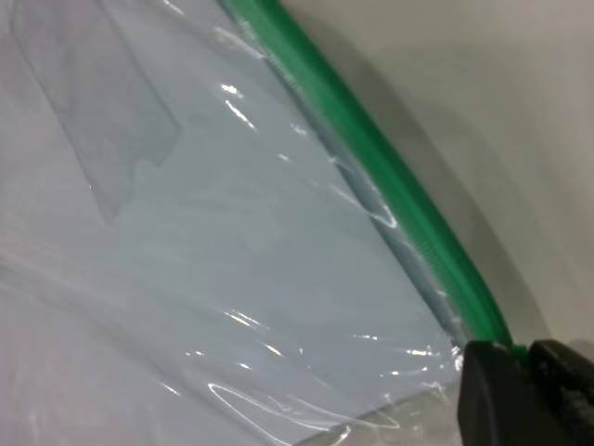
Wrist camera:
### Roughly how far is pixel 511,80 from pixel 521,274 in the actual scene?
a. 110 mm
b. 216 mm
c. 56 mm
c

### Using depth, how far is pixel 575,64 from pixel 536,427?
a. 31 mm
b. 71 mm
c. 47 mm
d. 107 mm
d

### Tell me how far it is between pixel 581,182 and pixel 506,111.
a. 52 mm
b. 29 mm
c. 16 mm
b

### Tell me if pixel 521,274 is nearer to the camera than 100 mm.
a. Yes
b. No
b

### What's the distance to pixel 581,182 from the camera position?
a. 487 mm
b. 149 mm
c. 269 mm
b

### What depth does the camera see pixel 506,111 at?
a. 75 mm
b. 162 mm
b

